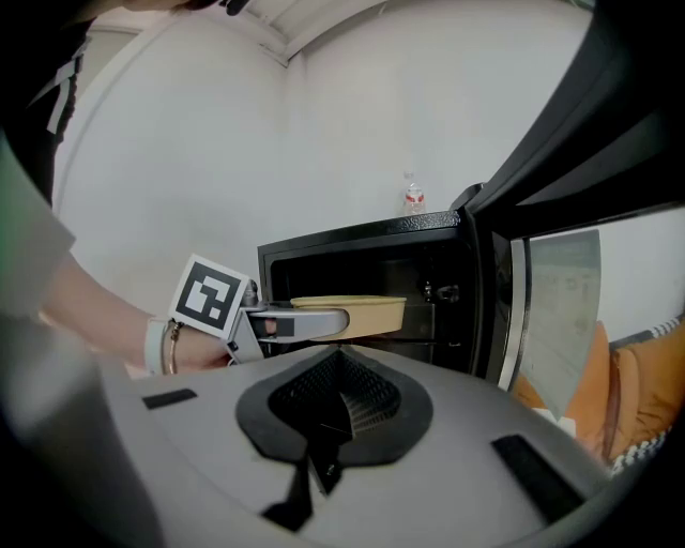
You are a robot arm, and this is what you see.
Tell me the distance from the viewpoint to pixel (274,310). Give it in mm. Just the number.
154
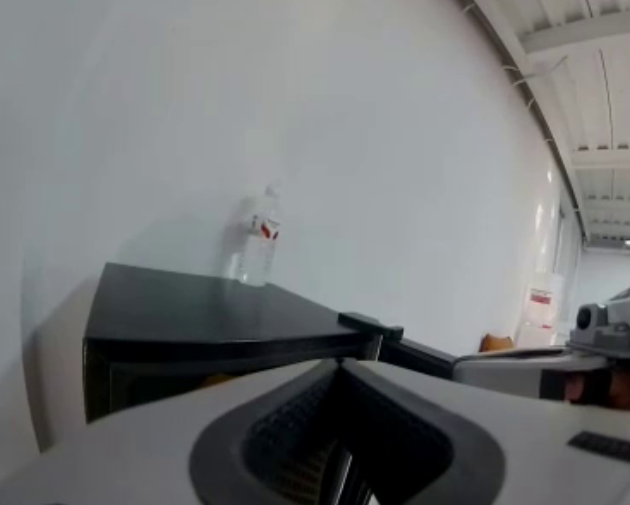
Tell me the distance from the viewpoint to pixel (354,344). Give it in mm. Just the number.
366
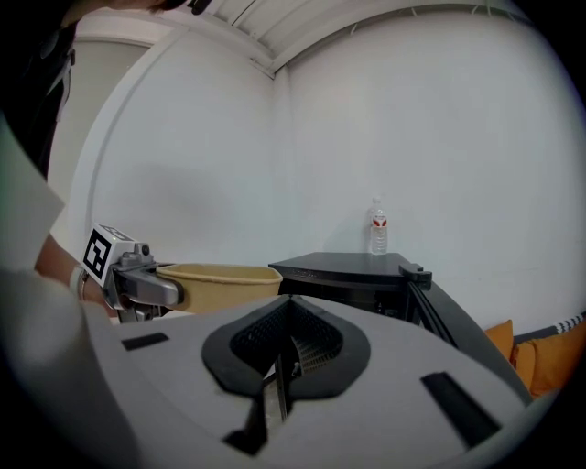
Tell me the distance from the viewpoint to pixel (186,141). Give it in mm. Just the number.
498
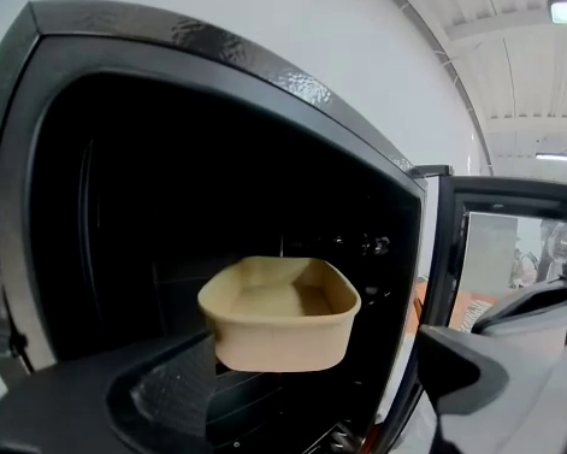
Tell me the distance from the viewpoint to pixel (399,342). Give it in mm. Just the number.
219
